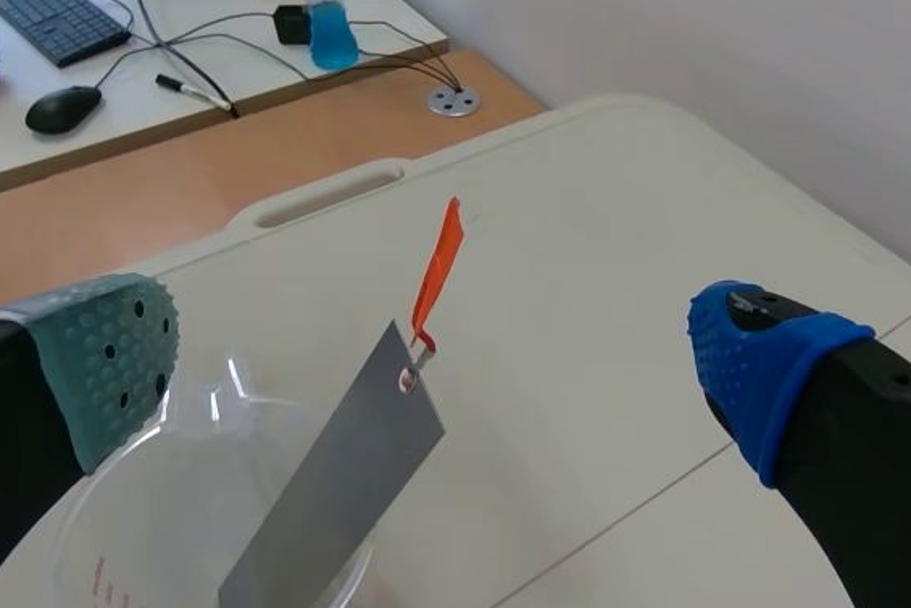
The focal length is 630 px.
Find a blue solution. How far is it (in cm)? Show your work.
Position in the image: (332, 42)
Edge pixels: (333, 2), (333, 70)
Size in pixels = 70 - 2 = 68 px
Real size ~ 9.0 cm
Distance = focal length * real size / size in pixels = 630 * 9.0 / 68 = 83.4 cm
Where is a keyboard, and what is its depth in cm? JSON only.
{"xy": [68, 29], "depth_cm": 93.6}
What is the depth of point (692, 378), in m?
0.32
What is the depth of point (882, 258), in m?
0.38
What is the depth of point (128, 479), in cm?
20.2
